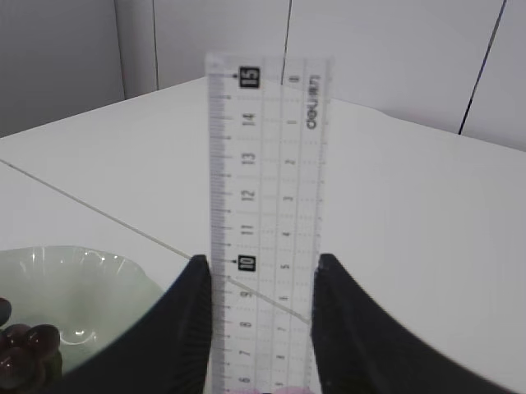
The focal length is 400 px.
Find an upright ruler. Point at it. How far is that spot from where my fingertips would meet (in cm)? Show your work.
Where the fingertips would meet: at (260, 266), depth ≈ 12.1 cm
Upright ruler: at (266, 205), depth ≈ 10.4 cm
Ahead = object depth − fingertip depth = 10.4 − 12.1 = -1.7 cm
Right of the fingertips ≈ 0.2 cm
Down from the fingertips ≈ -1.9 cm
Total distance = √(ahead² + right² + down²) = √((-1.7)² + 0.2² + (-1.9)²) = 2.6 cm
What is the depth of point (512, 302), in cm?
38.6
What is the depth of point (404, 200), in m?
0.536
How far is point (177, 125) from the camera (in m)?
0.708
